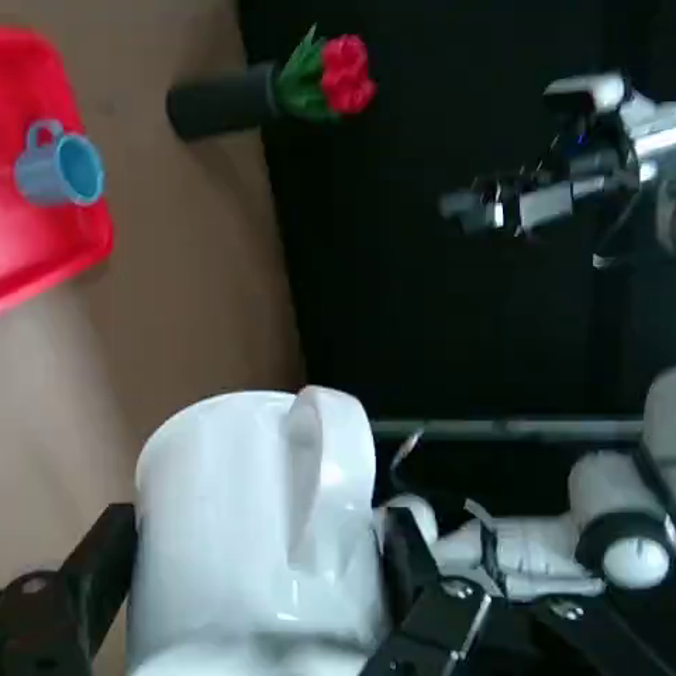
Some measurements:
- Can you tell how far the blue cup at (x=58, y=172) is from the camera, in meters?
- Roughly 0.592m.
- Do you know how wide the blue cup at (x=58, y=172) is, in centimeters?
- About 9.3cm.
